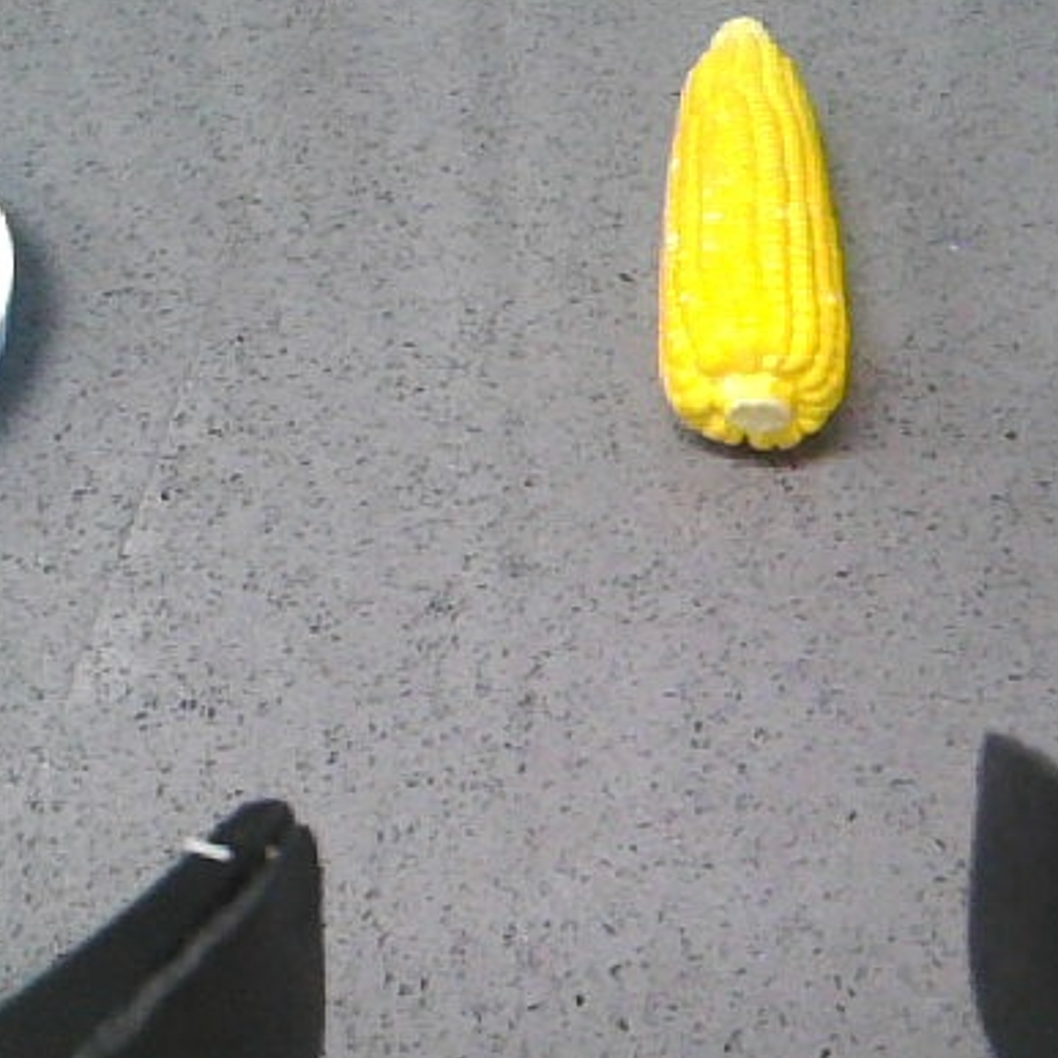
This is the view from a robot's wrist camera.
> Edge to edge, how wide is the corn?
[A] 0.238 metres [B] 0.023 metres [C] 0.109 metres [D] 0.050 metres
[D]
